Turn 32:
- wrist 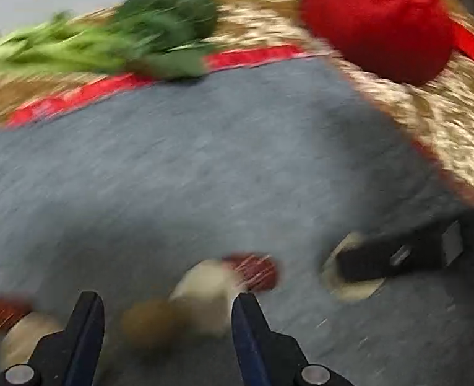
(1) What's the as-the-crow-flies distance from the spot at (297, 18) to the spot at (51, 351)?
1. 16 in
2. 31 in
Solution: 1. 16 in
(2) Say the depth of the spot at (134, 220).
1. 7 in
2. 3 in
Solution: 1. 7 in
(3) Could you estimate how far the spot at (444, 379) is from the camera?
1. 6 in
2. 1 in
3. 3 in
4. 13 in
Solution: 1. 6 in
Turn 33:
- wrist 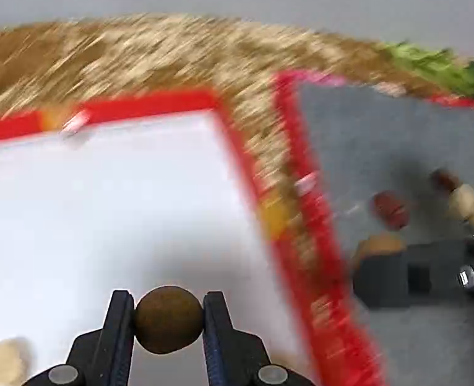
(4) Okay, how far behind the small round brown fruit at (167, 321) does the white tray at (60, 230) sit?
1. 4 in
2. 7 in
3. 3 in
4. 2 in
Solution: 1. 4 in
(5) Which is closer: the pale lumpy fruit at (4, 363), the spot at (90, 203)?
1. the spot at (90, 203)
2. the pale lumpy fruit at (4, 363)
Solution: 2. the pale lumpy fruit at (4, 363)
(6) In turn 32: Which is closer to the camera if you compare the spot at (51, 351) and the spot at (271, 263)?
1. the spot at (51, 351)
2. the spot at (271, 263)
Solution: 1. the spot at (51, 351)
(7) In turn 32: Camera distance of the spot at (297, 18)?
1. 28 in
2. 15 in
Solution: 2. 15 in
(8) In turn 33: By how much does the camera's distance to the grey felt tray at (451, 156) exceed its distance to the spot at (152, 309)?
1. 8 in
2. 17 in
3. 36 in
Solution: 1. 8 in
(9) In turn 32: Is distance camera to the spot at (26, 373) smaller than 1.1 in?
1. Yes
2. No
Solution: 2. No
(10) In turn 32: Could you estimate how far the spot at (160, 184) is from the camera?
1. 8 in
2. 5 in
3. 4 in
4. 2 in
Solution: 1. 8 in
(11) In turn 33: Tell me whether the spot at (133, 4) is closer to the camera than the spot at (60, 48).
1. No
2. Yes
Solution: 1. No
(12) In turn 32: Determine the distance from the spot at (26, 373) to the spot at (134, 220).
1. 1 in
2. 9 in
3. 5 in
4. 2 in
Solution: 3. 5 in
